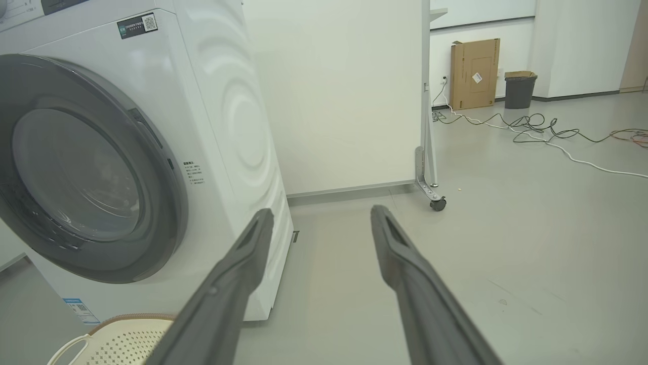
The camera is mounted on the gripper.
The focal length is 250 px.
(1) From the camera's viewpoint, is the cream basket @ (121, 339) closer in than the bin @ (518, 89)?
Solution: yes
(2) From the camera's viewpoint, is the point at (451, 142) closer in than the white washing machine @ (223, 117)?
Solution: no
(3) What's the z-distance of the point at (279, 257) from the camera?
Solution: 80.0 cm
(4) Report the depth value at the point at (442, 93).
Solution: 280.0 cm
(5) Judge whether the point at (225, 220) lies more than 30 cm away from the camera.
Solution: yes
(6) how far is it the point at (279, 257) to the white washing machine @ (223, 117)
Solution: 47.1 cm
